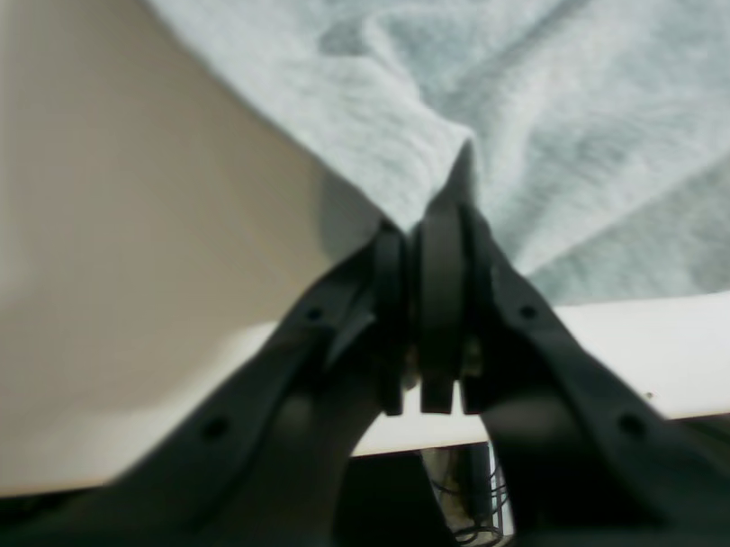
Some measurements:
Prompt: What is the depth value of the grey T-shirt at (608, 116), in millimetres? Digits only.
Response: 148

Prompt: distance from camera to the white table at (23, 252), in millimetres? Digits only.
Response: 166

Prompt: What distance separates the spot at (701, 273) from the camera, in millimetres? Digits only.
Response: 152

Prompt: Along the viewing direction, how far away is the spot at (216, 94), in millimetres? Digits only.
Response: 163

